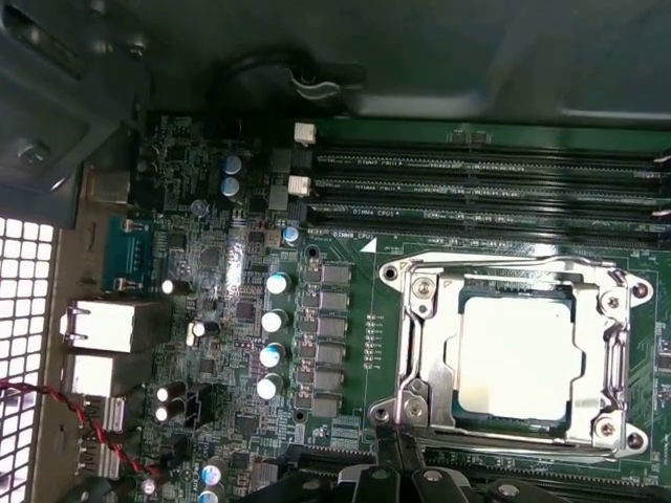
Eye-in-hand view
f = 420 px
How far into the scene is point 359,363, counting from the camera? Measure in cm. Roughly is fine.
=> 17 centimetres
what is distance of point 393,305 to the camera
Measure in cm. Roughly is fine.
=> 17 centimetres
Going by depth from the camera, is point 31,368 the nearer one relative to point 220,337?
=> Yes
Which is farther out, point 505,21 or point 401,79?
=> Point 401,79
What's the z-distance of point 364,248 from the camera? Measure in cm. Roughly is fine.
=> 17 centimetres
How far is point 359,363 to point 364,248? Measure in cm. Roughly is fine.
=> 5 centimetres
